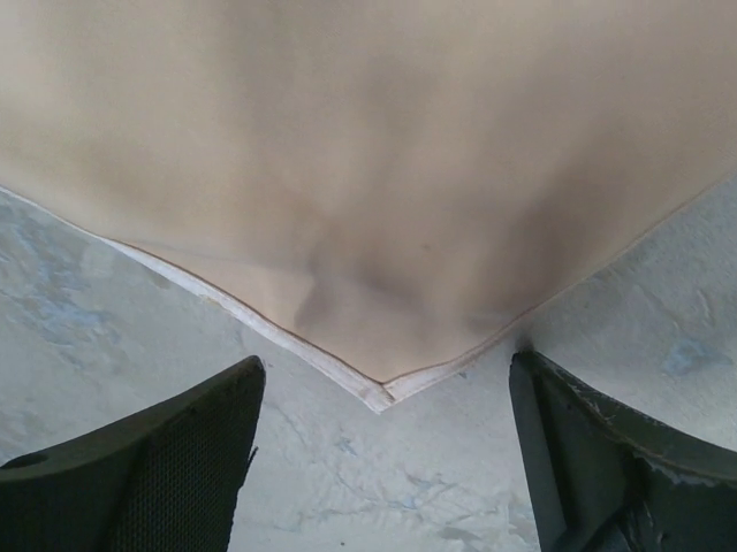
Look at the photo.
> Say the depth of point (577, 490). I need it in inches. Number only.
4.0
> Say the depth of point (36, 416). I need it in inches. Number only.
10.1
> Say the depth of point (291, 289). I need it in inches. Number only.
6.0
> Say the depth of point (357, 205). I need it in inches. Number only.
5.0
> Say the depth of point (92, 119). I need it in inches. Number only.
5.2
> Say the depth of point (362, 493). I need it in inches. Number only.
9.0
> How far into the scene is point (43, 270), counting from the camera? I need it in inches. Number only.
7.0
